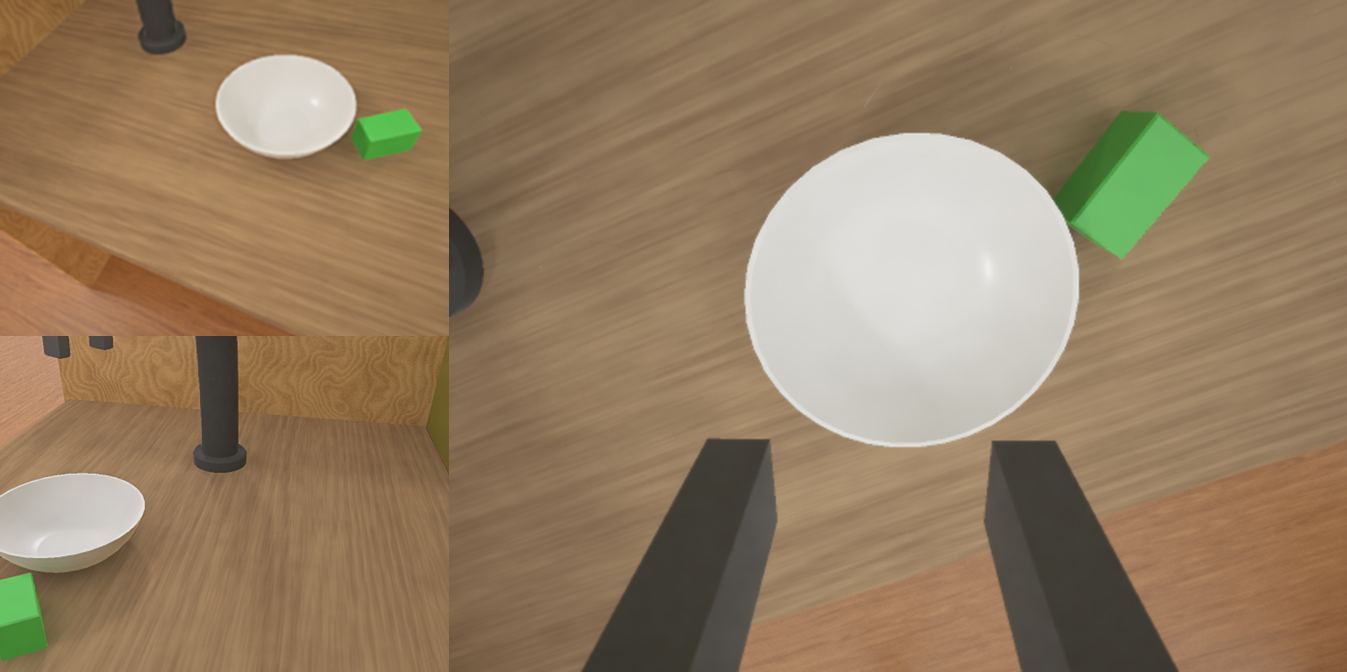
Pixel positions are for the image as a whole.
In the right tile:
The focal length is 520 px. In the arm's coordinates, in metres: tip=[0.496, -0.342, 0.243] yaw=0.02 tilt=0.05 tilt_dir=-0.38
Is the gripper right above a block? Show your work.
Block: at (1129, 180)
Where the gripper would land: (862, 231)
Offset right in the image ≈ 0.143 m
Offset up in the image ≈ 0.036 m
Image right, in the arm's axes = (cos(yaw), sin(yaw)) = (cos(0.02), sin(0.02)) = (1.000, 0.020)
Image up, in the arm's axes = (-sin(yaw), cos(yaw)) = (-0.020, 1.000)
Move = offset right * image right + offset up * image up = 0.143 * (1.000, 0.020) + 0.036 * (-0.020, 1.000) = (0.142, 0.039) m
Target = tip + move = (0.496, -0.342) + (0.142, 0.039) = (0.638, -0.303) m
Distance to move = sqrt(0.142^2 + 0.039^2) = 0.147 m
Lined up (within 0.02 m)? 0.147 >= 0.02, so no
